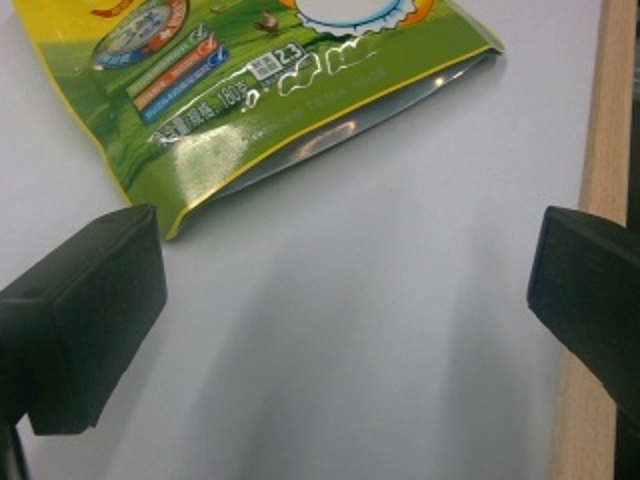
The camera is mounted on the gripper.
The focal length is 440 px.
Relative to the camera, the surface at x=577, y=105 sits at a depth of 0.153 metres.
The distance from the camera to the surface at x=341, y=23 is 0.158 metres.
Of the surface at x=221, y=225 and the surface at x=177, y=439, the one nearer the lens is the surface at x=177, y=439.
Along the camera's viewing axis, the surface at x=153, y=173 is 0.133 metres out.
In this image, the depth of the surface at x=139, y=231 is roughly 0.086 metres.
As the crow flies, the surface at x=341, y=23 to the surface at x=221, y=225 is 0.087 metres.
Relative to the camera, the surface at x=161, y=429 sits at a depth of 0.106 metres.
